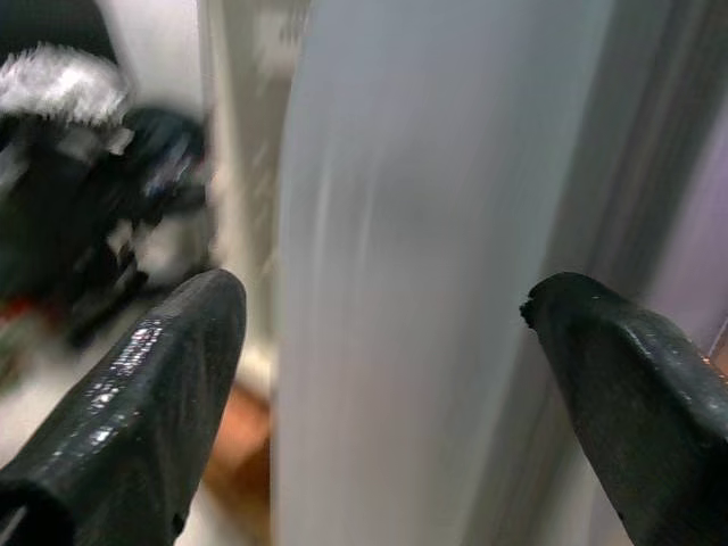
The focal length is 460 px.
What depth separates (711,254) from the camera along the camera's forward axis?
3.54 inches

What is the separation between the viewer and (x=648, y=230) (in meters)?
0.092

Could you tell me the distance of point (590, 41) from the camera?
0.283 feet

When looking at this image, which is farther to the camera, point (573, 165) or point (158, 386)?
point (573, 165)

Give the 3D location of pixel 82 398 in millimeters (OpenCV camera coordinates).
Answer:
(-36, 17, 59)

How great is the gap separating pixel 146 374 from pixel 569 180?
3.40 inches

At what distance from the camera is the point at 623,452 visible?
0.226ft

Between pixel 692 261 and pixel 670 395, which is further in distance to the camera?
pixel 692 261

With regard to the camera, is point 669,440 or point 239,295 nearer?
point 669,440

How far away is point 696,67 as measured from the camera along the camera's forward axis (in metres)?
0.082

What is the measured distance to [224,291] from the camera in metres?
0.093

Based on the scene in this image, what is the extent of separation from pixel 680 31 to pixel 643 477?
0.246 feet

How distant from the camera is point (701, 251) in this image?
90mm

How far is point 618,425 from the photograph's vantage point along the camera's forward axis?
71 mm

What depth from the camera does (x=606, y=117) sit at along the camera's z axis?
89 millimetres

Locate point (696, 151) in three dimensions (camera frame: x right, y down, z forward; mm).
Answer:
(62, -21, 84)

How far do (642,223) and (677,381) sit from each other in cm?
4.2

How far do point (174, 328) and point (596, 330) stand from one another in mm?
66

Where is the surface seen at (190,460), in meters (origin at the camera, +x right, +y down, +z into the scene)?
(-0.026, 0.030, 0.070)

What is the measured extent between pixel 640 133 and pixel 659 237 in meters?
0.021

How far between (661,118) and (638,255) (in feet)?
0.088
